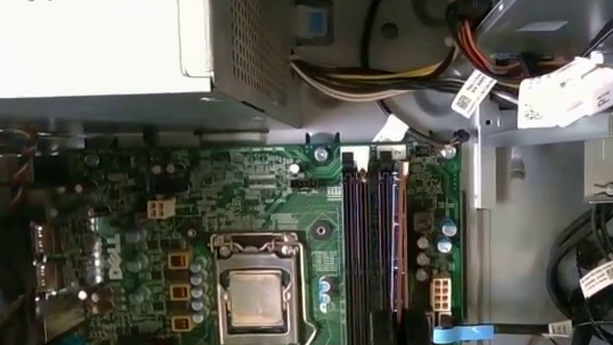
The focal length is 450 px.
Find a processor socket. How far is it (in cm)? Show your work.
Pixel: (259, 264)
Edges: (217, 290), (298, 290)
Size in the image = 298 - 217 = 81 px
Real size ≈ 4.6 cm
Distance from the camera = focal length · real size / size in the image = 450 · 4.6 / 81 = 25.6 cm
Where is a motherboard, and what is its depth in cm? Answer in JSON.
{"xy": [193, 267], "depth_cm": 25.3}
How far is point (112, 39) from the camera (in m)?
0.111
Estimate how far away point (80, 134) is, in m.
0.254
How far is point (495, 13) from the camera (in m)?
0.186
